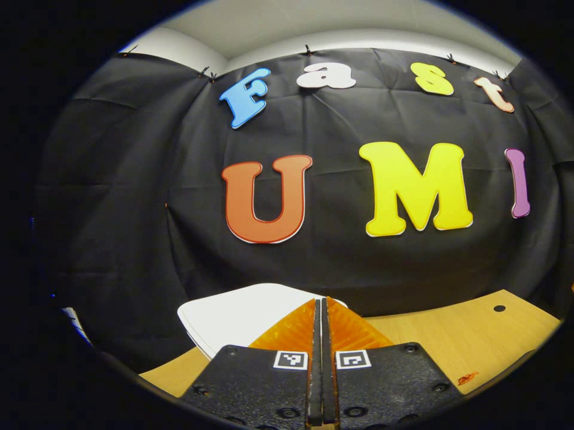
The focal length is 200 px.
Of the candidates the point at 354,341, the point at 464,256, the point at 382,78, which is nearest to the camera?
the point at 354,341

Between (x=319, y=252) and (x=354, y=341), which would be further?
(x=319, y=252)

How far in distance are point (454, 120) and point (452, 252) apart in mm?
533

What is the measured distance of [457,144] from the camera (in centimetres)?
39.4

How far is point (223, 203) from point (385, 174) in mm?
534

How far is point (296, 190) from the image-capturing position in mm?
565

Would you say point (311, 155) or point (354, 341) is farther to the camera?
point (311, 155)

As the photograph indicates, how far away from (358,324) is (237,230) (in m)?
0.569

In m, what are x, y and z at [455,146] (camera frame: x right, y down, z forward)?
(0.523, -0.263, 0.393)

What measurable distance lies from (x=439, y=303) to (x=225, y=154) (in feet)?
3.242

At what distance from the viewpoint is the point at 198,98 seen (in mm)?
735

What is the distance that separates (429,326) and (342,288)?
33.4 cm

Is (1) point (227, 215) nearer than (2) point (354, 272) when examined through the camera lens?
No

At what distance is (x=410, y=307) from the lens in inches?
17.97

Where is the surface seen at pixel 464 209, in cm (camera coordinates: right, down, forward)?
(52.3, -2.4, 38.8)

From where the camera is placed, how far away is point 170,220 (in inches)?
26.75

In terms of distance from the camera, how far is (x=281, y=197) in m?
0.583

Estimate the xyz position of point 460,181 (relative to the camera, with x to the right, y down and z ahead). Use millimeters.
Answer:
(513, -123, 392)

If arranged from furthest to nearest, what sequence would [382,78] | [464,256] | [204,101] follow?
[204,101] > [382,78] > [464,256]

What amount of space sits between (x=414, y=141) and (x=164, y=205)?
94.3 cm

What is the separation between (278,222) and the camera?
577 millimetres

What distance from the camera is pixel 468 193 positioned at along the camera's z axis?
15.07 inches

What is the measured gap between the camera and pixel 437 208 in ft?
1.381
